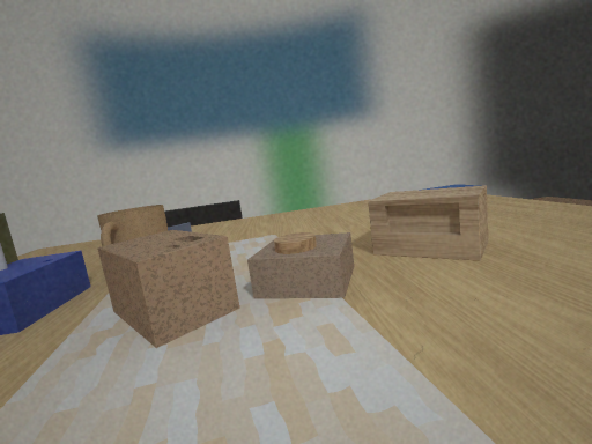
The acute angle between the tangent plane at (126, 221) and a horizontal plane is 90°.
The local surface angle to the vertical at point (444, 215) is 0°.
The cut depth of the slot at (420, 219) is 0.3 in.
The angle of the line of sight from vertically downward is 80°.
